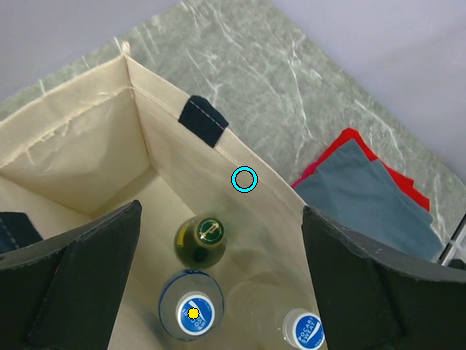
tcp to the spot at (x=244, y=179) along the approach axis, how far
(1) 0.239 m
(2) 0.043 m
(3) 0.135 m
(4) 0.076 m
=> 4
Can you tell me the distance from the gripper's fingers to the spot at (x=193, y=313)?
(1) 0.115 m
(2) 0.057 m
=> 1
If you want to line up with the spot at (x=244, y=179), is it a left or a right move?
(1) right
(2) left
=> 1
